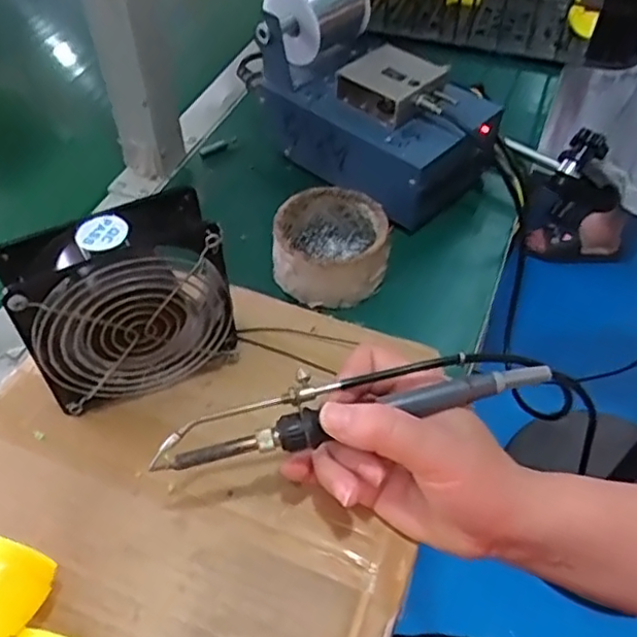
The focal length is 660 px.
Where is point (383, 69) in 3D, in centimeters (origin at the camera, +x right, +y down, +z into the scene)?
(5.3, -20.3, 53.3)

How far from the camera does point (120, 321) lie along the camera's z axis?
0.377 meters

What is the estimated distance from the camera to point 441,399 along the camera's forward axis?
1.152 feet

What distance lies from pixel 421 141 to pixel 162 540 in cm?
34.8

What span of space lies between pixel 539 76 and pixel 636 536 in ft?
1.795

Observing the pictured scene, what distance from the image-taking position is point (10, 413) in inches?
16.53

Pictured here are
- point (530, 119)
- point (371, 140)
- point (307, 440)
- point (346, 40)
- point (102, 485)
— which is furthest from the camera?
point (530, 119)

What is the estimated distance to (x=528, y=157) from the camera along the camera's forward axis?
1.869 feet

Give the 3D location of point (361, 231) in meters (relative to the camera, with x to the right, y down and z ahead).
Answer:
(0.034, -0.070, 0.528)

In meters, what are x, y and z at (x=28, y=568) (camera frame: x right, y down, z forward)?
(-0.145, 0.125, 0.330)

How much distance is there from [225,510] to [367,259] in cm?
19.8

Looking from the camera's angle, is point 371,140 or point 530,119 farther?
point 530,119

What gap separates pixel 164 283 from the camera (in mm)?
372

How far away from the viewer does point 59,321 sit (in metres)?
0.357

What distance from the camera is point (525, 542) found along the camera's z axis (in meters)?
0.350

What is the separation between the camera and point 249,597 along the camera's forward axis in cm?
35.4

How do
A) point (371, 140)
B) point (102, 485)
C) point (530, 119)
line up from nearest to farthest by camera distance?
point (102, 485) → point (371, 140) → point (530, 119)

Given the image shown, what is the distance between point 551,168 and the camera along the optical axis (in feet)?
1.778

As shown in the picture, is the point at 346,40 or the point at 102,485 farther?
the point at 346,40

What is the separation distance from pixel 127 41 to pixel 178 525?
14.14 inches

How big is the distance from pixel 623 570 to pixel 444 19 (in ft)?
2.196

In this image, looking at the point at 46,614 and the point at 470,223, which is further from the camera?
the point at 470,223

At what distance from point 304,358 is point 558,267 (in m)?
1.205
